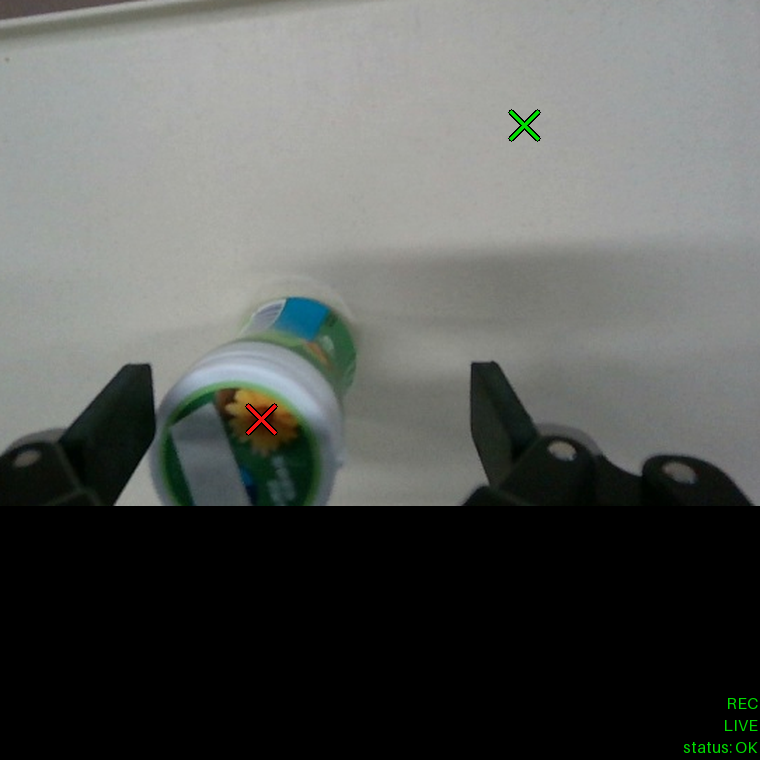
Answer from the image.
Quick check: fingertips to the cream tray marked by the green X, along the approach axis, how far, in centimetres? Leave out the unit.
7.4
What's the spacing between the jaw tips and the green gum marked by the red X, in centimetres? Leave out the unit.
2.0
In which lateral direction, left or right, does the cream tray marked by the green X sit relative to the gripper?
right
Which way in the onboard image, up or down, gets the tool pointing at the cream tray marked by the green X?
up
